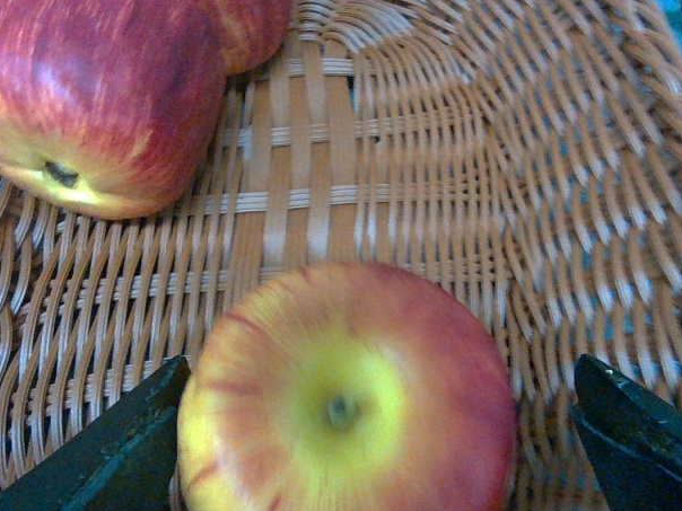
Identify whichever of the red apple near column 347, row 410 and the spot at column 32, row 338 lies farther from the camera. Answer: The spot at column 32, row 338
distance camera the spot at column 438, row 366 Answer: 8.0 centimeters
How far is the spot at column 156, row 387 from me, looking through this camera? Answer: 8.3 centimeters
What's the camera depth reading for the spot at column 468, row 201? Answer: 17.6 centimeters
